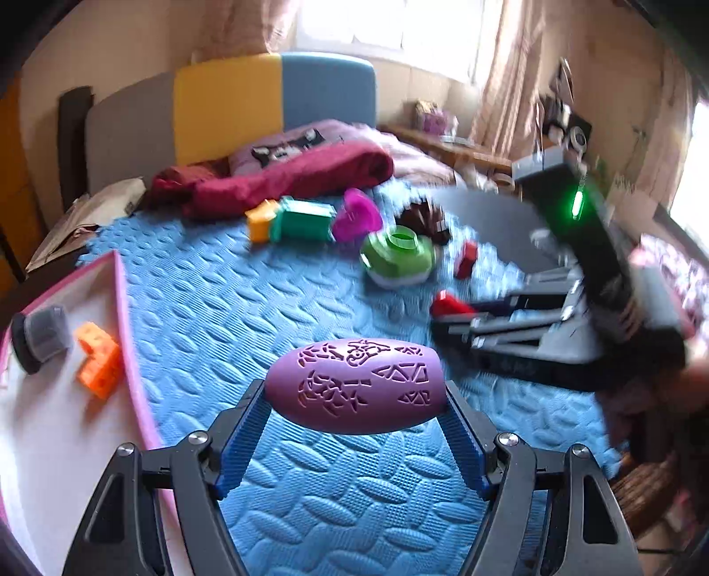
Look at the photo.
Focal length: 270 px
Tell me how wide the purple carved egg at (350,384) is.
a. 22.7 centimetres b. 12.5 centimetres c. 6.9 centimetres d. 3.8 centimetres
d
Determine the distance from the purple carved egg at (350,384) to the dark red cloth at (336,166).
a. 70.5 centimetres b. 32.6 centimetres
b
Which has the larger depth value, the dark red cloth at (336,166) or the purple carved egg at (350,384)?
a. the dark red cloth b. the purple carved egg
a
